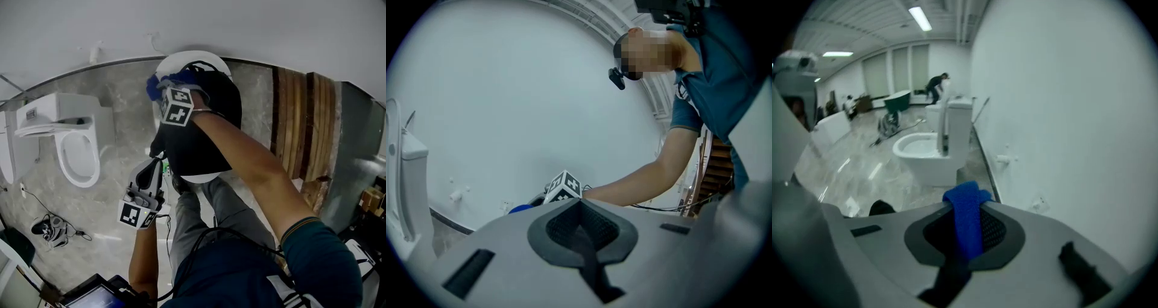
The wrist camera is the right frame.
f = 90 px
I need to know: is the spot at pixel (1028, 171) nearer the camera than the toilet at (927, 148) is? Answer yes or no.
yes
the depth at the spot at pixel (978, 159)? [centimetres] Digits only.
132.8
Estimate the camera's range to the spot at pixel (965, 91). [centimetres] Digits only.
340.5
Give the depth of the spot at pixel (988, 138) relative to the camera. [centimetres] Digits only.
112.8
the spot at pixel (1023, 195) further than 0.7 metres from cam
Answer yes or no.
no
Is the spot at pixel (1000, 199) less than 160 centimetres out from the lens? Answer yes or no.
yes
